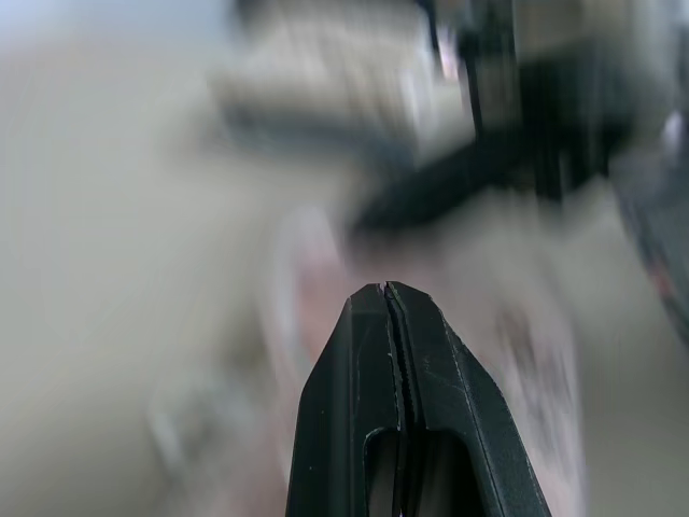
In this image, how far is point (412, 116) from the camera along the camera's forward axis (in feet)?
1.063

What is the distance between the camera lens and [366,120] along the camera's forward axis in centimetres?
33.0

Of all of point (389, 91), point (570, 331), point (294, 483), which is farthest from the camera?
point (389, 91)

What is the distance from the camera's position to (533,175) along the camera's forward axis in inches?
5.93

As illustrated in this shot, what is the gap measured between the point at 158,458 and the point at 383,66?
0.288m

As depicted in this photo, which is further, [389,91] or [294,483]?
[389,91]

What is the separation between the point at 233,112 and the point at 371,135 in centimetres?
11.8

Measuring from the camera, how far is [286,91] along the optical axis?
322 millimetres

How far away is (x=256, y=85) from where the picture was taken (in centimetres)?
32.3

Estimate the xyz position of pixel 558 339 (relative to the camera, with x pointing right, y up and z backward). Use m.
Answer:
(0.090, -0.033, -0.178)

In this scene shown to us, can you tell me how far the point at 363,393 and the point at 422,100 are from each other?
0.964 ft

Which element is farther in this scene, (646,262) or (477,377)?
(646,262)

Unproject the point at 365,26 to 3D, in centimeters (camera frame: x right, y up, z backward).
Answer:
(1.6, 18.8, -33.6)

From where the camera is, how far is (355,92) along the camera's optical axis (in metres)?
0.310

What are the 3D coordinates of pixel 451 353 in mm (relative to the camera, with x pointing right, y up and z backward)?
(17, -15, -69)

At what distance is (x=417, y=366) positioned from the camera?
0.066 meters

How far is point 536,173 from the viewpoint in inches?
5.92

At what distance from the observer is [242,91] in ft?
1.083

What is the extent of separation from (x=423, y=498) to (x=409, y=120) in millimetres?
302

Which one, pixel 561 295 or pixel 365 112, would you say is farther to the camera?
pixel 365 112

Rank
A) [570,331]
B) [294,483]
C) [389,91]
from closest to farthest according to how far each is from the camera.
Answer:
[294,483] < [570,331] < [389,91]

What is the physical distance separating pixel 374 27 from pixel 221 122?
0.480ft
